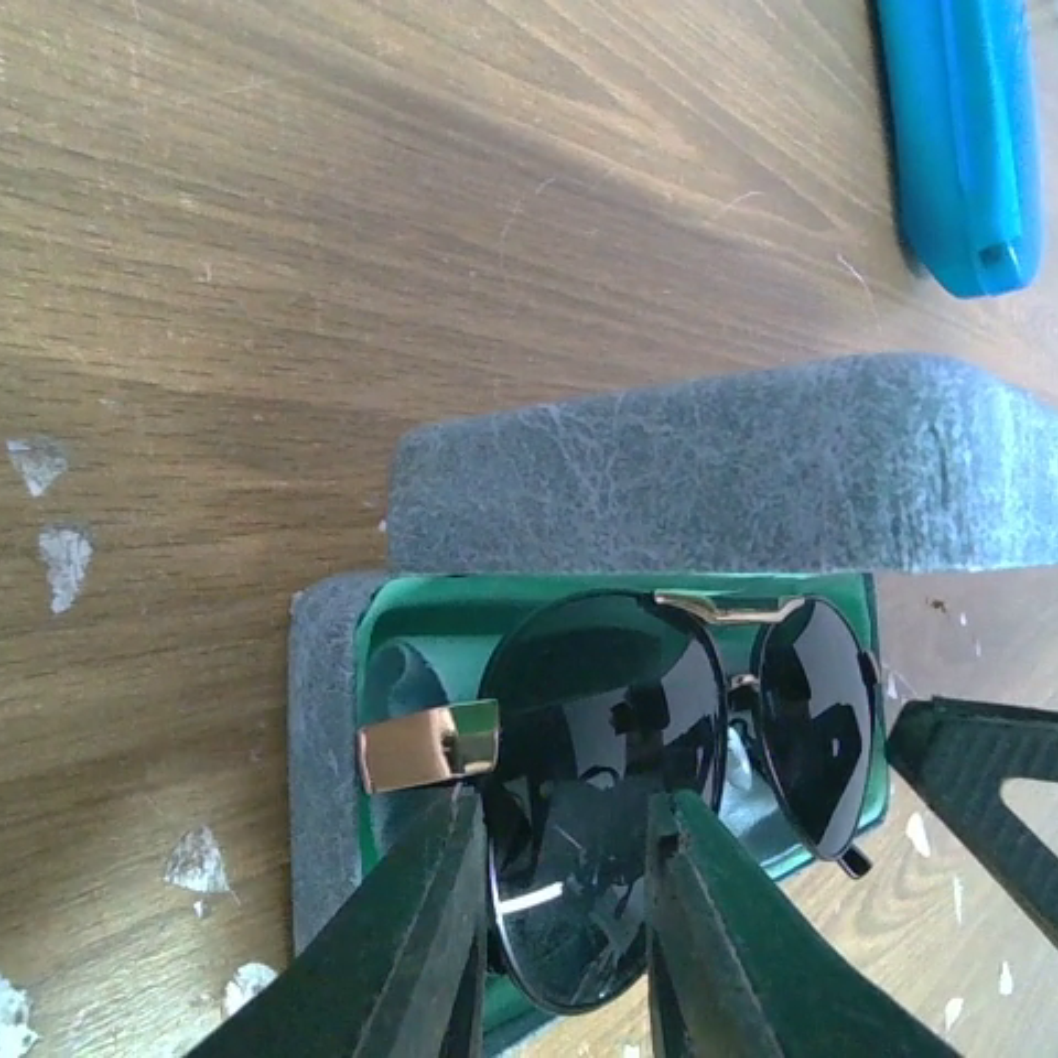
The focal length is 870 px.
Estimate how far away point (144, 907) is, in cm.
9.8
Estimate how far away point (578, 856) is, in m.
0.111
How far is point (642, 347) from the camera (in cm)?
18.0
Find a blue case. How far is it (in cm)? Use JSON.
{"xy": [953, 54], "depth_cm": 28.0}
